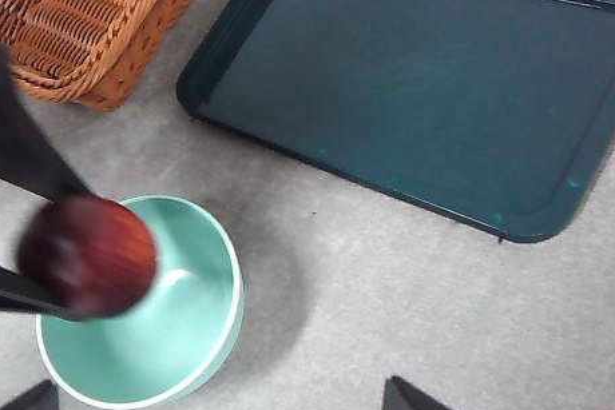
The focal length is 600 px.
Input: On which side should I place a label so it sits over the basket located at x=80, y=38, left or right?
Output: left
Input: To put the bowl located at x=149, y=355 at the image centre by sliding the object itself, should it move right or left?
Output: right
